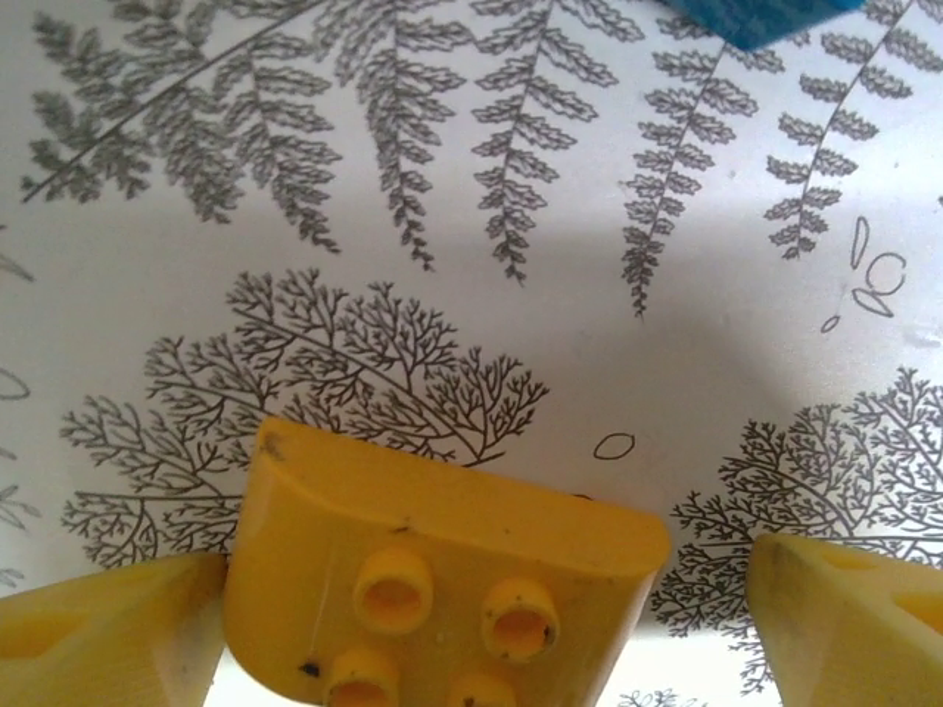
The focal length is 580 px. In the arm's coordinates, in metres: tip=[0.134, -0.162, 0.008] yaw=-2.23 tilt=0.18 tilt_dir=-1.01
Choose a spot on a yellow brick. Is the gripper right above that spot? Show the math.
Yellow brick: pixel (428, 538)
Where the gripper would land: (487, 564)
Error right in the picture ≈ -0.008 m
Error up in the picture ≈ 0.019 m
Picture right, in the arm's axes = (cos(yaw), sin(yaw)) = (cos(-2.23), sin(-2.23)) = (-0.612, -0.790)
Picture up, in the arm's axes = (-sin(yaw), cos(yaw)) = (0.790, -0.612)
Move = error right × picture right + error up × picture up = -0.008 × (-0.612, -0.790) + 0.019 × (0.790, -0.612) = (0.020, -0.005) m
Goal = tip + move = (0.134, -0.162) + (0.020, -0.005) = (0.154, -0.167) m
Distance to move = √(0.020² + (-0.005)²) = 0.021 m
Lined up (within 0.02 m)? 0.021 ≥ 0.02, so no
